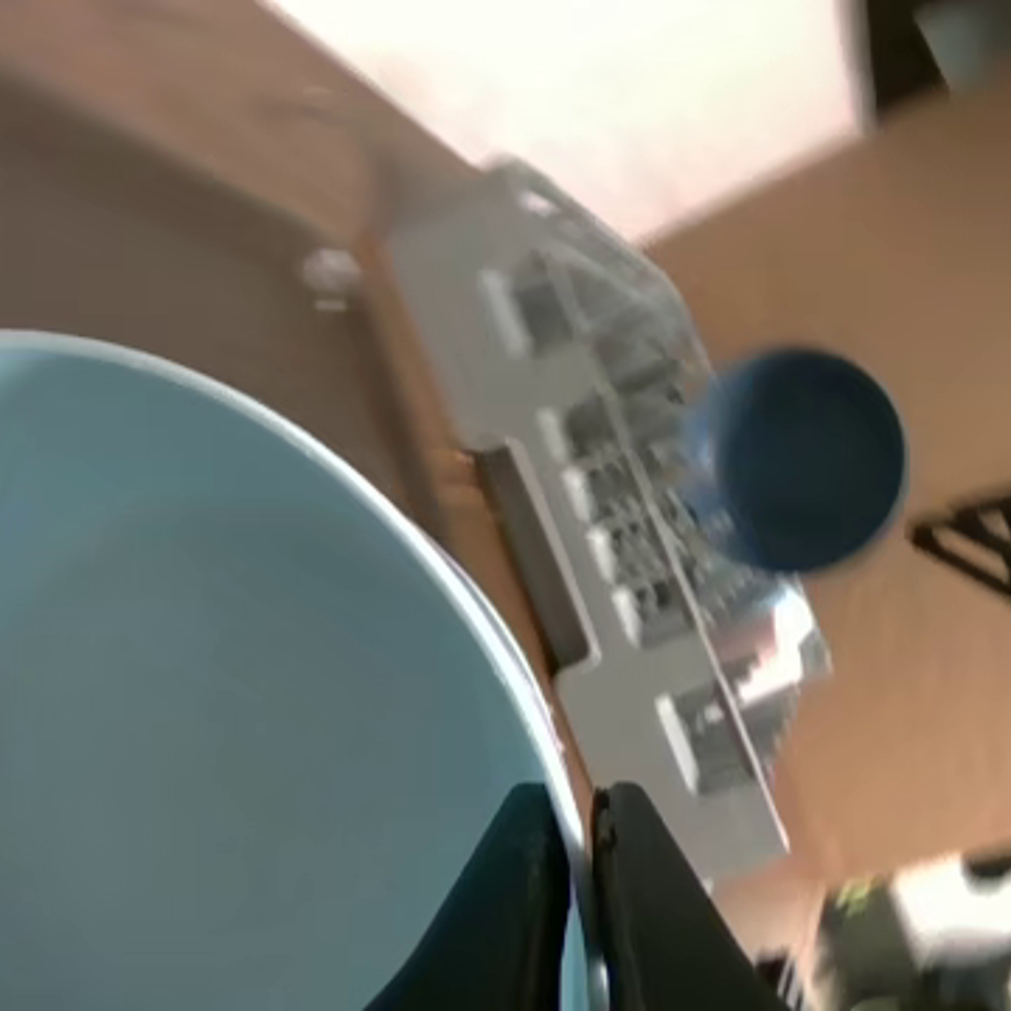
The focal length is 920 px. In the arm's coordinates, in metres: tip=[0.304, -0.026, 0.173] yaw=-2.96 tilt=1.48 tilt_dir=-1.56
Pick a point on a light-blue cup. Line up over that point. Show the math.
Light-blue cup: pixel (113, 728)
Going straight down, the gripper lands at: (58, 982)
Error right in the image ~ -0.017 m, after correcting for the viewing angle (in raw pixels, the point is right of the landing spot)
Error up in the image ~ 0.024 m
Image right, in the arm's axes = (cos(yaw), sin(yaw)) = (cos(-2.96), sin(-2.96)) = (-0.984, -0.181)
Image up, in the arm's axes = (-sin(yaw), cos(yaw)) = (0.181, -0.984)
Move = error right * image right + error up * image up = -0.017 * (-0.984, -0.181) + 0.024 * (0.181, -0.984) = (0.021, -0.021) m
Goal = tip + move = (0.304, -0.026) + (0.021, -0.021) = (0.325, -0.047) m
Length of the move = sqrt(0.021**2 + (-0.021)**2) = 0.030 m
Already lined up (within 0.02 m)? 0.030 >= 0.02, so no
